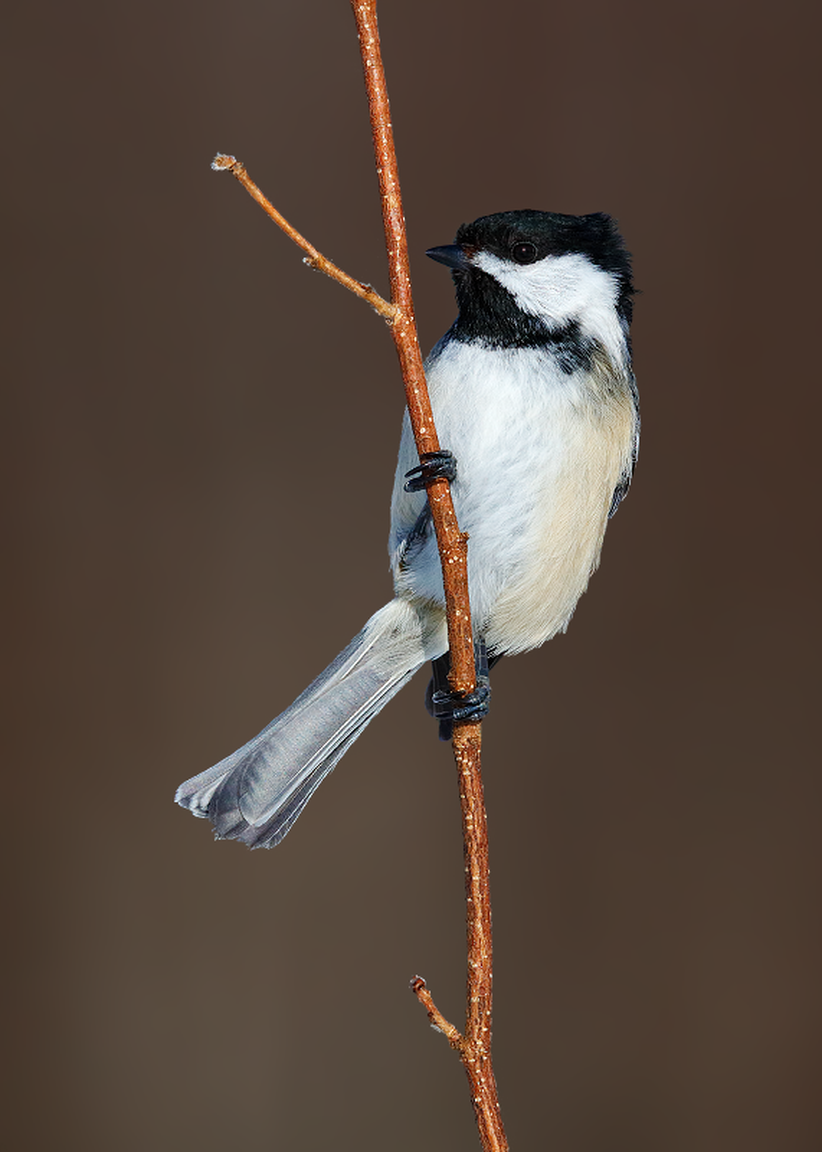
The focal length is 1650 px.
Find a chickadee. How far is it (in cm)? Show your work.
Location: (504, 491)
Endpoints: (271, 846), (616, 232)
Apparent span = sqrt((616 - 271)**2 + (846 - 232)**2) = 704 px
True span ~ 13.0 cm
Depth = focal length * true span / apparent span = 1650 * 13.0 / 704 = 30.5 cm
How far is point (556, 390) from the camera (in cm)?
30.0
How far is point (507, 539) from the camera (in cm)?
31.3
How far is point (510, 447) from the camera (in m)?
0.300
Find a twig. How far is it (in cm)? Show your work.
Location: (303, 242)
Endpoints: (215, 156), (392, 321)
Apparent span = sqrt((392 - 215)**2 + (321 - 156)**2) = 242 px
True span ~ 3.5 cm
Depth = focal length * true span / apparent span = 1650 * 3.5 / 242 = 23.9 cm
